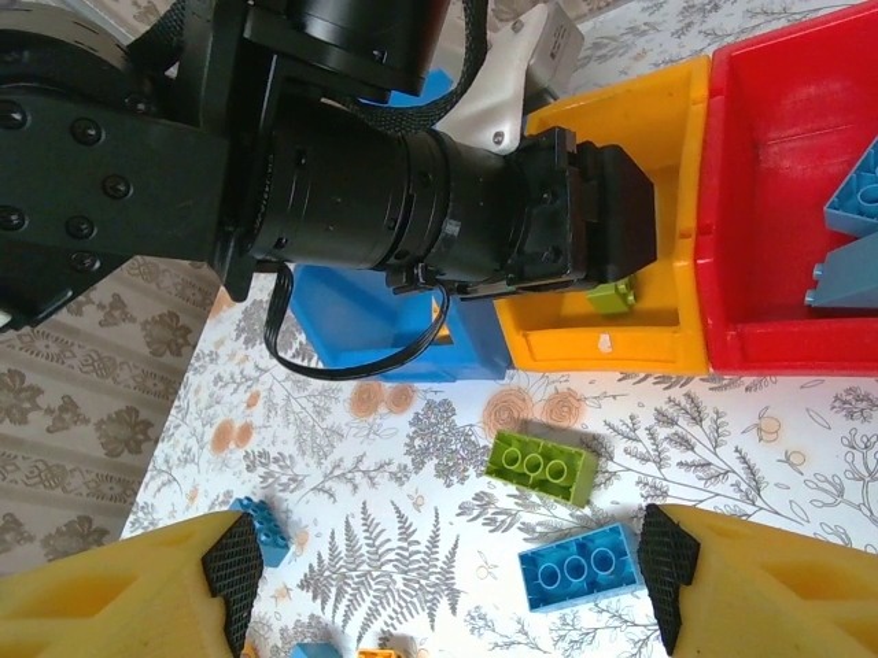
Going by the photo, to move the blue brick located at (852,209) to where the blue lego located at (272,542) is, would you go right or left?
left
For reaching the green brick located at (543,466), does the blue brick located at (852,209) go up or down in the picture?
down
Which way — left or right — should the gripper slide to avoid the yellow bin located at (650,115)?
left
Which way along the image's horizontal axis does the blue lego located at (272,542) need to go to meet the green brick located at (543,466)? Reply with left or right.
right
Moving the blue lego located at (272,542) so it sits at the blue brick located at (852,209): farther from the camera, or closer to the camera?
closer
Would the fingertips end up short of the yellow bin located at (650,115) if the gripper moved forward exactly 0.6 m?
no
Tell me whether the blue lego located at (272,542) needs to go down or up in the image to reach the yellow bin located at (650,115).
up
